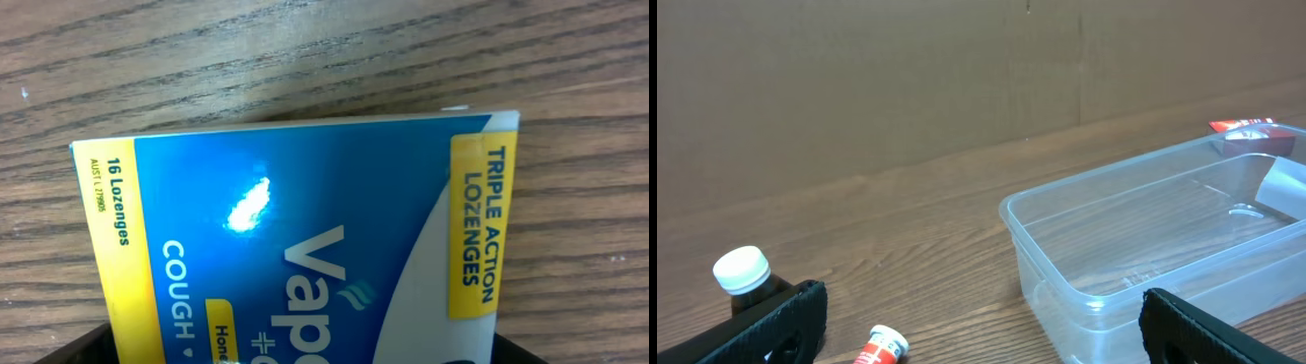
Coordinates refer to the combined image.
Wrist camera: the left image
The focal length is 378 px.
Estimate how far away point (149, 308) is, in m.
0.073
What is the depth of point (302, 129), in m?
0.060
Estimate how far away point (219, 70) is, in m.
0.094
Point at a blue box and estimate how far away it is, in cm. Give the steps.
Pixel: (291, 245)
Edge pixels: (102, 280), (500, 263)
Span in pixels = sqrt((500 - 102)**2 + (280 - 263)**2) = 398 px
Actual span ~ 7.3 cm
Distance = focal length * actual span / span in pixels = 378 * 7.3 / 398 = 6.9 cm
